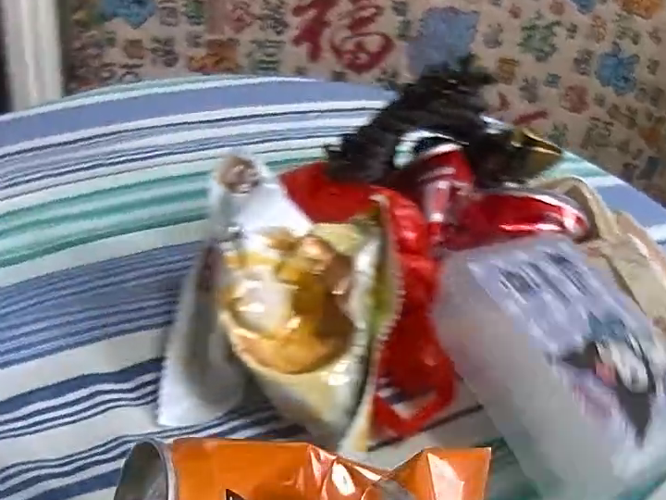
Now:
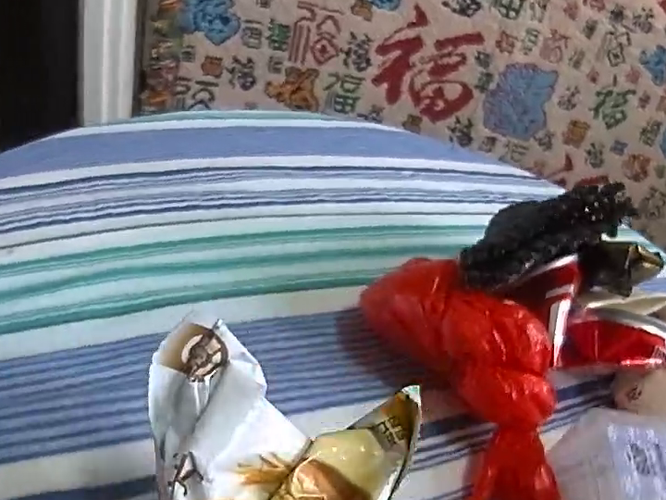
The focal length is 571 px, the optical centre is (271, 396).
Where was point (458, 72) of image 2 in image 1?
[376, 24]
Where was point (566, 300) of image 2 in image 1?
[443, 181]
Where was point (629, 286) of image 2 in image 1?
[526, 172]
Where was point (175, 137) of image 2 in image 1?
[94, 110]
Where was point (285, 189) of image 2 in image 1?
[190, 139]
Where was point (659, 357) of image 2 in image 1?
[552, 223]
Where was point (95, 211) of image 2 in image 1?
[10, 180]
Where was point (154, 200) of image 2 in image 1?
[64, 164]
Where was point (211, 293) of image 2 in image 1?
[120, 229]
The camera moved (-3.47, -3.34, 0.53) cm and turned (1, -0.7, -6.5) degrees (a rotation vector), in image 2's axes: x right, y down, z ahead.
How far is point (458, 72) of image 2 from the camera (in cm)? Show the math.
Same point in image 1: (376, 24)
Lens distortion: too large to triangulate
Estimated depth: about 52.1 cm
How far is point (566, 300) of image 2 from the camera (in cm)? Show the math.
Same point in image 1: (443, 181)
Lens distortion: too large to triangulate
Estimated depth: about 19.6 cm
